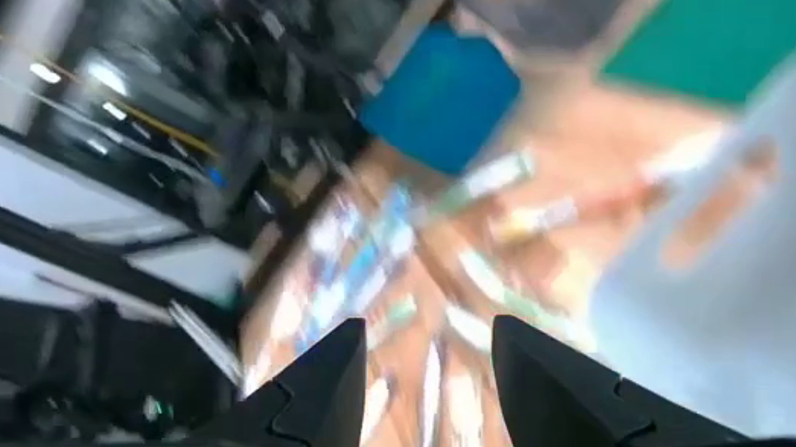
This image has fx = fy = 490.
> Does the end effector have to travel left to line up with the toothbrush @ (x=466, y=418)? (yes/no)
No.
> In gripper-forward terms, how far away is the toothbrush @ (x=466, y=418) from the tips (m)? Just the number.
0.166
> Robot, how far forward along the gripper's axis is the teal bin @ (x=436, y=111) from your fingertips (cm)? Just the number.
35.9
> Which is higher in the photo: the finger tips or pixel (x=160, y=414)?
The finger tips.
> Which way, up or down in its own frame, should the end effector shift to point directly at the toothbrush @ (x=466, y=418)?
down
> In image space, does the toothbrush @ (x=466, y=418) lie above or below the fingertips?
Below.
